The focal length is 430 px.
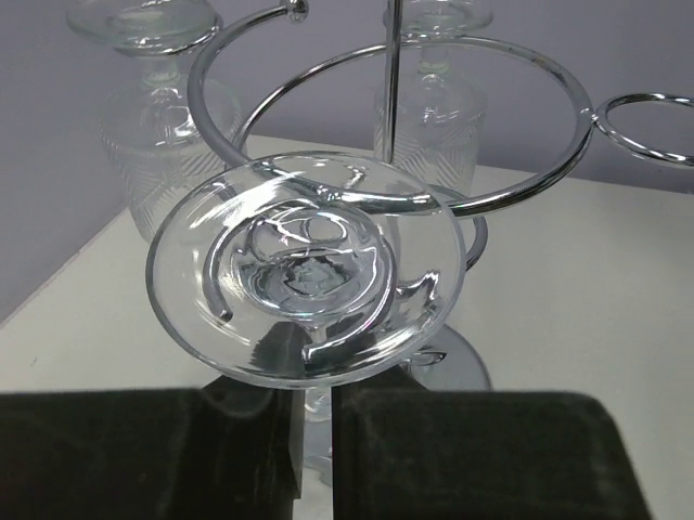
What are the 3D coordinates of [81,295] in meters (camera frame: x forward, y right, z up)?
(0.399, -0.254, -0.028)

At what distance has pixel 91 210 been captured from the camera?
463 millimetres

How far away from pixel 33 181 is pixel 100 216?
0.087 meters

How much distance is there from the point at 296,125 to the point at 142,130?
0.457 meters

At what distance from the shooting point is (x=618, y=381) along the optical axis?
331mm

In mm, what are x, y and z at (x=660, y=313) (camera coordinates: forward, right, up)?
(379, 281, -44)

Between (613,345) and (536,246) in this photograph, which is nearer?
(613,345)

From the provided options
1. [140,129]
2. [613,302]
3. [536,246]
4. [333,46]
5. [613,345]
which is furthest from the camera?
[333,46]

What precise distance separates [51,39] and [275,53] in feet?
0.835

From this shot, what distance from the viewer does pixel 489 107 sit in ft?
1.715

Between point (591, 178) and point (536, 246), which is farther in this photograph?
point (591, 178)

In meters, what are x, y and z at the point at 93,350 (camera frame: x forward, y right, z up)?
(0.355, -0.216, -0.072)

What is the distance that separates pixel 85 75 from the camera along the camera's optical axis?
16.34 inches

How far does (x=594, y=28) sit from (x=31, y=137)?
564mm

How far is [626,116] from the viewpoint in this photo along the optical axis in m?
0.488

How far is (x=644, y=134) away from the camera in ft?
1.624

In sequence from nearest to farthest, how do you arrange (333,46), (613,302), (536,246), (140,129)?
(140,129) → (613,302) → (536,246) → (333,46)

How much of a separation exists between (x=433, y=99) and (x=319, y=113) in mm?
365

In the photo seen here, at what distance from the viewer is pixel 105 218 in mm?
480

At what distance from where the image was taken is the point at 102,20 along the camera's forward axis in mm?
161

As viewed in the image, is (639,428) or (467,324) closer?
(639,428)

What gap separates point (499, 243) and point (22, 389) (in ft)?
1.470

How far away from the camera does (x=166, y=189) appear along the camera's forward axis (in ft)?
0.625
